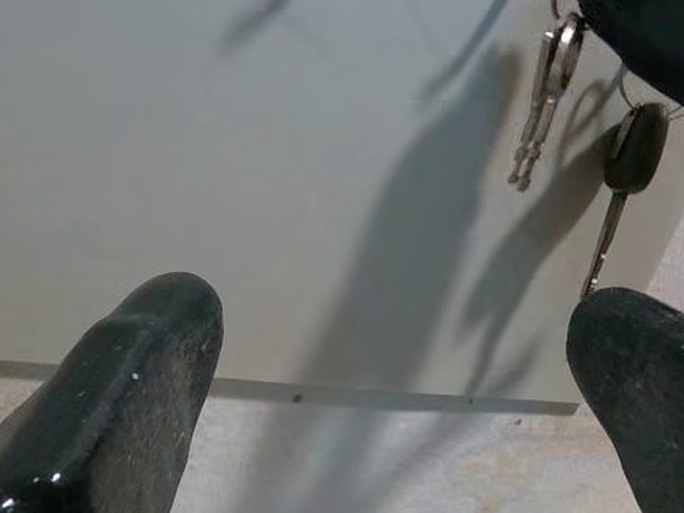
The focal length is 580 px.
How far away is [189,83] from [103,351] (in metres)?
0.114

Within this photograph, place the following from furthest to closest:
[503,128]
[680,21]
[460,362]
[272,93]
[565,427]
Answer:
1. [565,427]
2. [460,362]
3. [503,128]
4. [272,93]
5. [680,21]

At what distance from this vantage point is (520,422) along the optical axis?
27.1 centimetres

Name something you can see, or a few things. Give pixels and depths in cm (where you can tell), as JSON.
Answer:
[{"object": "black-headed key", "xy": [622, 188], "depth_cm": 20.5}, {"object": "silver key", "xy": [541, 96]}]

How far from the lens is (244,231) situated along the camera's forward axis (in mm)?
187

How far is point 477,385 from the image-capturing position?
0.250m

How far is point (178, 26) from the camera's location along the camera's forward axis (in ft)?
0.521

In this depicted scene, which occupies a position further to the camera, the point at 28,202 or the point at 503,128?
the point at 503,128

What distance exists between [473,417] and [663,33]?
0.174 meters

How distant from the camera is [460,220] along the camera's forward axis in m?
0.212

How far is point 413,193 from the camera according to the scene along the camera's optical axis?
0.661 feet

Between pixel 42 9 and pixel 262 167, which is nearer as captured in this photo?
pixel 42 9

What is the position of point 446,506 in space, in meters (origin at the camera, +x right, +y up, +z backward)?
(0.052, -0.123, -0.279)

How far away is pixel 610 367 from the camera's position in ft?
0.291

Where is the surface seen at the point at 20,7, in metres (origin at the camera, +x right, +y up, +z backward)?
(-0.082, 0.063, -0.147)

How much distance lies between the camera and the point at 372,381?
23.1 cm

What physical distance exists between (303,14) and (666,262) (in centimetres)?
19.9
